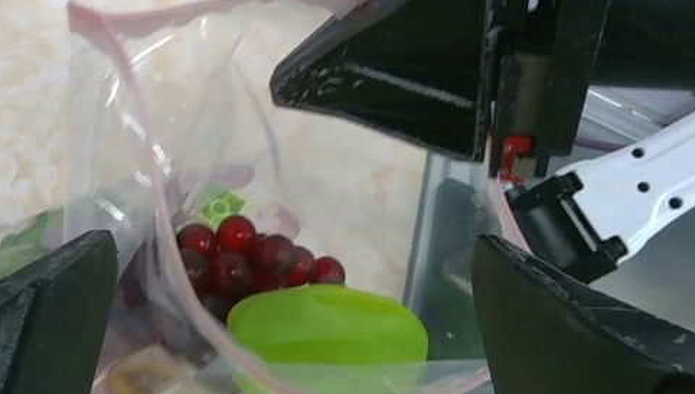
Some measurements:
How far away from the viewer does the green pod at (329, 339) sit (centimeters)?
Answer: 25.1 centimeters
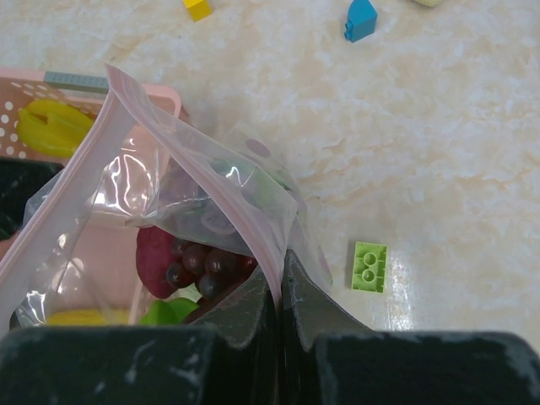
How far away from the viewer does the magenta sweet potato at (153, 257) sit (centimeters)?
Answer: 27.3 centimeters
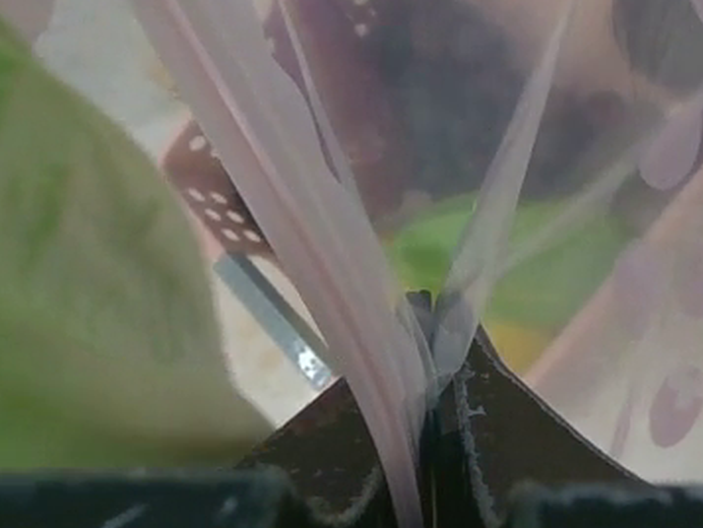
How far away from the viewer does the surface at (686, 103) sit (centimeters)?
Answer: 33.3 centimeters
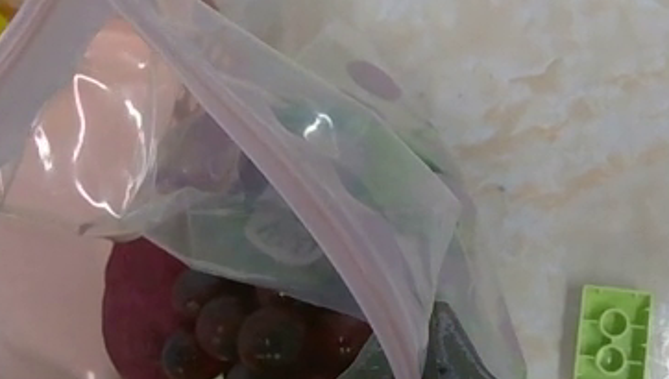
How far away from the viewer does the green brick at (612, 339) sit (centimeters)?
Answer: 34.9 centimeters
